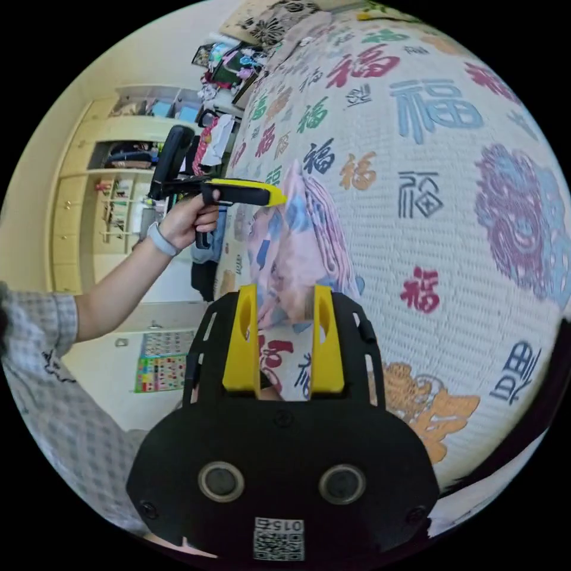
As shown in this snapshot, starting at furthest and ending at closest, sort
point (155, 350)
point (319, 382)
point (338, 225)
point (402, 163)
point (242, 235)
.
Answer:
1. point (155, 350)
2. point (242, 235)
3. point (338, 225)
4. point (402, 163)
5. point (319, 382)

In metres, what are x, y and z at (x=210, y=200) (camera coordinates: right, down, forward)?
(-0.113, -0.132, 0.211)

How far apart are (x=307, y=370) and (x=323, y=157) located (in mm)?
350

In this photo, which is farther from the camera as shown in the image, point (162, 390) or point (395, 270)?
point (162, 390)

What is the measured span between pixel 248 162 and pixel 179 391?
161.7 cm

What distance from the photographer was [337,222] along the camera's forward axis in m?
0.211

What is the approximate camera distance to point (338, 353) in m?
0.072

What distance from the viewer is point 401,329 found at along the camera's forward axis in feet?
0.500

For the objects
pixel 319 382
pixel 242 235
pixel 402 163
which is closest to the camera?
pixel 319 382

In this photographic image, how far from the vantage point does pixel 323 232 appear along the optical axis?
0.735 feet

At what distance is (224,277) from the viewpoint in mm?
624

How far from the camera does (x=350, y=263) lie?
201mm

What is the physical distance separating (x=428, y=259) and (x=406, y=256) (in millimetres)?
24

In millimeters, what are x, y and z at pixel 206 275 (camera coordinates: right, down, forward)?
(-377, -69, 730)

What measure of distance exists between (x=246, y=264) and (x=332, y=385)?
1.388ft

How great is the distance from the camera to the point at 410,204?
0.443 feet

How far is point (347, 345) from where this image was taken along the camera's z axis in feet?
0.246

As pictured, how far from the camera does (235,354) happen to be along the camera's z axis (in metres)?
0.072

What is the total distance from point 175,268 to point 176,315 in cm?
70.2

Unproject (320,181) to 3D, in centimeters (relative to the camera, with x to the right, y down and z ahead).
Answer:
(5.2, -17.3, 23.1)

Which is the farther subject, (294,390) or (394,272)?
(294,390)

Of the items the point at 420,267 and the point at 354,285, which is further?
the point at 354,285

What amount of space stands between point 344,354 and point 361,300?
13.7cm
